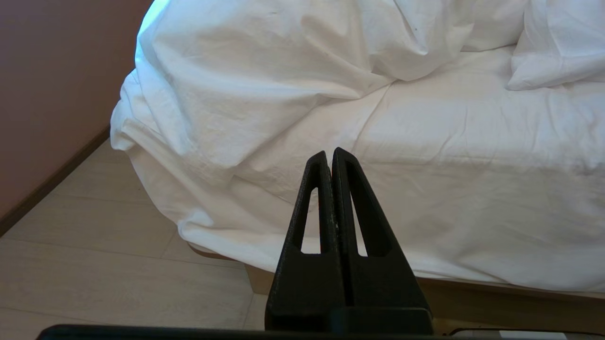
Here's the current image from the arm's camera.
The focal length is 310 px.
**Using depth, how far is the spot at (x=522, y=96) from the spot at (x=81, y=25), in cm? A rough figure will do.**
Around 151 cm, point to point.

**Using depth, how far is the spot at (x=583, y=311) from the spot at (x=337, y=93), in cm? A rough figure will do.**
Around 60 cm, point to point.

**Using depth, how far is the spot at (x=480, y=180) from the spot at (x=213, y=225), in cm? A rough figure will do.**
Around 41 cm, point to point.

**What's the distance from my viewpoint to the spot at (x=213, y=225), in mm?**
Roughly 527 mm from the viewpoint.

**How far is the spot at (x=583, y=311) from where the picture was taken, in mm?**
It's about 554 mm away.

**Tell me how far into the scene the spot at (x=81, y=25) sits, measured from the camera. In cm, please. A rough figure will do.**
Depth: 122 cm.

